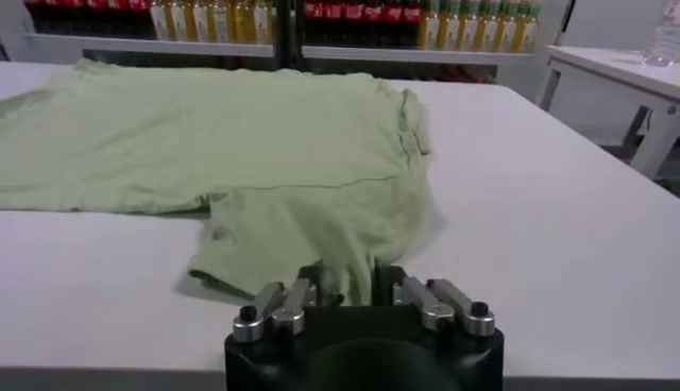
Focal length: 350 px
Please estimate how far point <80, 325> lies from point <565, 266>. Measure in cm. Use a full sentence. A string stretched from point <80, 325> to point <565, 266> would measure 32.2 centimetres.
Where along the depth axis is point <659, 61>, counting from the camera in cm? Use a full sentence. Point <659, 61> has a depth from the camera of 94.5 centimetres.
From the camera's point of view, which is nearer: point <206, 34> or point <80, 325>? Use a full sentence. Comparing point <206, 34> with point <80, 325>, the nearer to the camera is point <80, 325>.
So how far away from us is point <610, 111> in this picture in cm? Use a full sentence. Point <610, 111> lies at roughly 209.5 centimetres from the camera.
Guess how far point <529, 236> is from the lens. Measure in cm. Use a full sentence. Point <529, 236> lies at roughly 28.8 centimetres from the camera.
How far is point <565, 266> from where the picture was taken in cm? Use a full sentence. The camera sees point <565, 266> at a depth of 26.0 centimetres.
